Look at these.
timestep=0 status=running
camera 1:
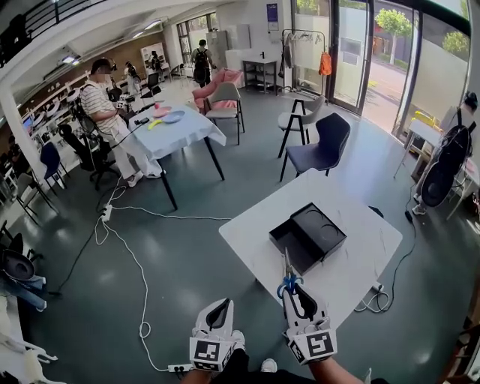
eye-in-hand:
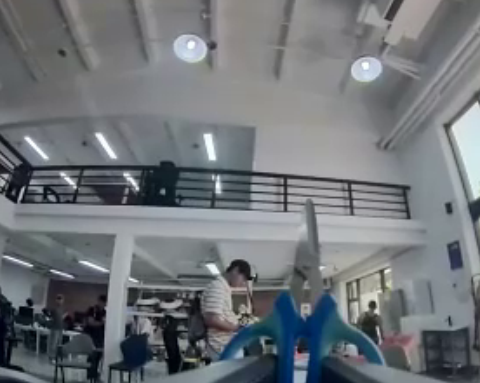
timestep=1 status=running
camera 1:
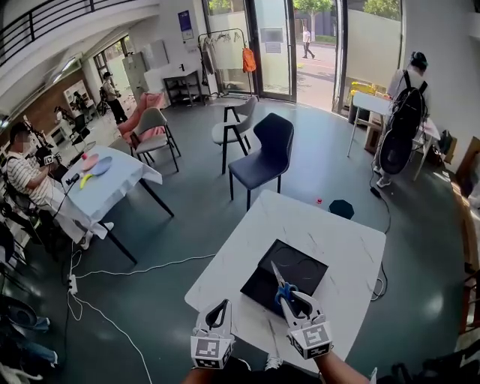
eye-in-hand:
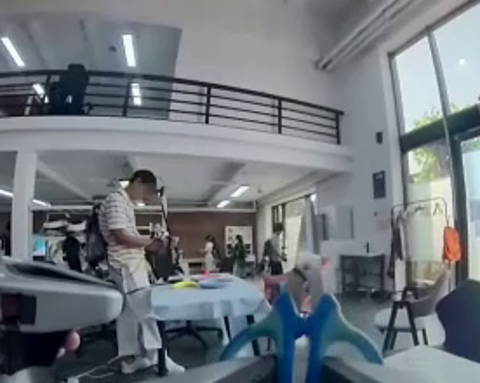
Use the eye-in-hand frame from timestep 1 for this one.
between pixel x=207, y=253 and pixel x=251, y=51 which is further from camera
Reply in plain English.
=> My answer is pixel x=207, y=253.
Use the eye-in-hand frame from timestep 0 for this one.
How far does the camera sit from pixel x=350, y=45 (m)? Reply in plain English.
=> Depth: 4.86m.
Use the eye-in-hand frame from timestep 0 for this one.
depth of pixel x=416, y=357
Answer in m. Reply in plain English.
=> 3.29m.
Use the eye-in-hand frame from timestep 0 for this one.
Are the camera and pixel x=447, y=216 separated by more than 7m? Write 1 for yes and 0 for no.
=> 0
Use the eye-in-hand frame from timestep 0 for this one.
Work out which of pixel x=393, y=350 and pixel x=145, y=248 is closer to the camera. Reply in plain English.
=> pixel x=393, y=350
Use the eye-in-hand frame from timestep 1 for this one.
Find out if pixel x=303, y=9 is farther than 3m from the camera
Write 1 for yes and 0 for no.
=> 1
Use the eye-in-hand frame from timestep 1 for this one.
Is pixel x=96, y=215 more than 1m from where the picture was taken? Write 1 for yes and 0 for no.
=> 1
